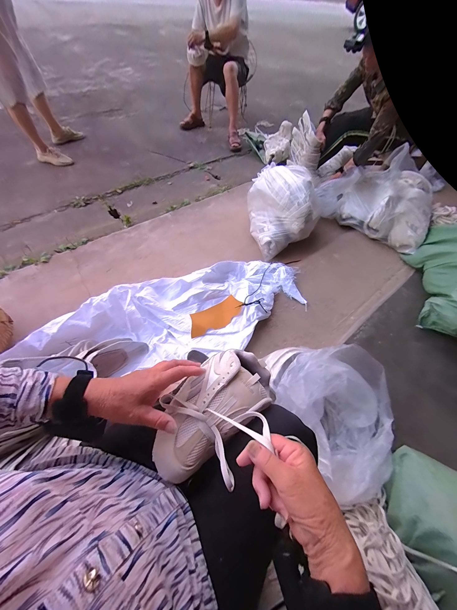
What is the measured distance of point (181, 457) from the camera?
1.071 feet

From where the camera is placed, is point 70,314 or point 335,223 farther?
point 335,223

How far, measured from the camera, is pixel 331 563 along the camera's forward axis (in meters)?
0.201

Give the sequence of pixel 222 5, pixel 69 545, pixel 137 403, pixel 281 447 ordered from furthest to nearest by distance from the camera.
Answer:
pixel 222 5 > pixel 137 403 > pixel 281 447 > pixel 69 545

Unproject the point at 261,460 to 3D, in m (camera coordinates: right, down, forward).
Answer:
(0.038, 0.178, 0.258)

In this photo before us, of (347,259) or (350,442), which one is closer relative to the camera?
(350,442)

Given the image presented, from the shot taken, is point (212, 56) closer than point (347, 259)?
No

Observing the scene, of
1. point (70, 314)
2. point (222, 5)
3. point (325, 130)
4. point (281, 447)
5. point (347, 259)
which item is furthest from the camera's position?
point (222, 5)

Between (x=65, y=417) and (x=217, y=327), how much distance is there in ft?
2.023

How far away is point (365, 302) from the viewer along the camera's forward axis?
1.044 meters

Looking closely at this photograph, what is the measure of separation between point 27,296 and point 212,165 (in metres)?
1.618

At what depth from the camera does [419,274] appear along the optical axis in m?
1.165

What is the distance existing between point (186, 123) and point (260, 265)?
192.0 cm

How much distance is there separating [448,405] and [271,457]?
3.149ft

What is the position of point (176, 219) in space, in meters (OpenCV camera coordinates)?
(-0.310, -0.508, 1.343)

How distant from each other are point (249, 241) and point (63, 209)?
1.141 m

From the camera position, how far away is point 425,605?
0.430m

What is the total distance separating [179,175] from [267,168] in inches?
29.96

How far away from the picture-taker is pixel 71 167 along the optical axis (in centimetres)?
156.9

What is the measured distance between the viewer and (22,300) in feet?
3.173

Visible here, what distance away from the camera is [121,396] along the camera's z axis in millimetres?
298

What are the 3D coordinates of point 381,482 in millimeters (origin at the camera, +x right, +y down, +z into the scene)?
(385, 446, 570)

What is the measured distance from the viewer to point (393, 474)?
578 millimetres
